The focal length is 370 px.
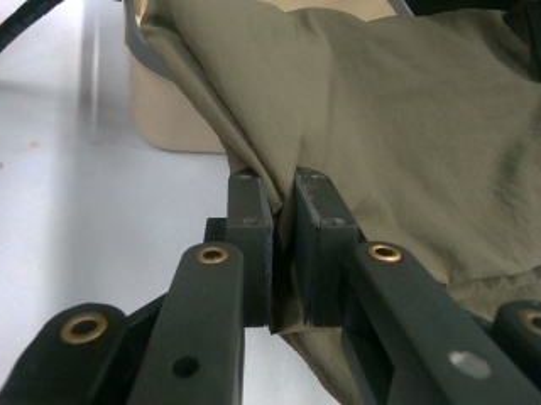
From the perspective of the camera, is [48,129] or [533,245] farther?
[48,129]

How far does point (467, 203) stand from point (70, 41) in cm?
32.3

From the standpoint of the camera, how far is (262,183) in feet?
0.34

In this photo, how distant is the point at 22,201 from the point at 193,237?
10.8 cm

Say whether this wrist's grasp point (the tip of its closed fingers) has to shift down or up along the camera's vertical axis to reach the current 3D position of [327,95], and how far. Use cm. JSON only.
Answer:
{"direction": "up", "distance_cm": 5.3}

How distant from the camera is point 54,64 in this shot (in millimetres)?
283

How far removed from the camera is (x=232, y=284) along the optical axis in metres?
0.07

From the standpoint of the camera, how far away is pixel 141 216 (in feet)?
0.80

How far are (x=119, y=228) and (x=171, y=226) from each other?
0.111ft

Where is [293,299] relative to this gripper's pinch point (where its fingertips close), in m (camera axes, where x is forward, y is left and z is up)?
(-0.015, -0.004, -0.019)

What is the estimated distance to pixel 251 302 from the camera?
0.272ft

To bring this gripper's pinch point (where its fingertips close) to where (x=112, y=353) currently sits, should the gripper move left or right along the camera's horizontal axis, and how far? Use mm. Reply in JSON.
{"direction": "left", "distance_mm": 25}

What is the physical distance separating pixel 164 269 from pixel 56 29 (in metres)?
0.24

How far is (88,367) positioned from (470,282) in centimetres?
16.8

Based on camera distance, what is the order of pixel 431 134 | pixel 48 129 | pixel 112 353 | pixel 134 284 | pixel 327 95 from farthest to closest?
pixel 48 129
pixel 134 284
pixel 431 134
pixel 327 95
pixel 112 353

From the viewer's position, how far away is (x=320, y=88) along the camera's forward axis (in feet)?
0.51

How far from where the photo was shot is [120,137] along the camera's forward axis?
270mm

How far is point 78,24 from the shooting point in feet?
1.04

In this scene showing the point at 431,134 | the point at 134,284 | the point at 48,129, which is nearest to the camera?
the point at 431,134

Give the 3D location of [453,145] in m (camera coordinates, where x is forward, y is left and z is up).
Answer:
(0.181, -0.088, 0.027)

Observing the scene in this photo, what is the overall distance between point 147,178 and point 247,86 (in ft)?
0.57

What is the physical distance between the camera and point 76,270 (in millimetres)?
209

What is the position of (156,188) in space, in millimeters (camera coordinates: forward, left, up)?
(258, 82, 10)

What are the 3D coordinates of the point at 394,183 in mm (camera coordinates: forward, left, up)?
(171, -56, 9)

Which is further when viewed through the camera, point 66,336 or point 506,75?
point 506,75

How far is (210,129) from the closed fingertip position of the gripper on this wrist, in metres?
0.17

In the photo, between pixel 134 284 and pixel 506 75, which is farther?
pixel 134 284
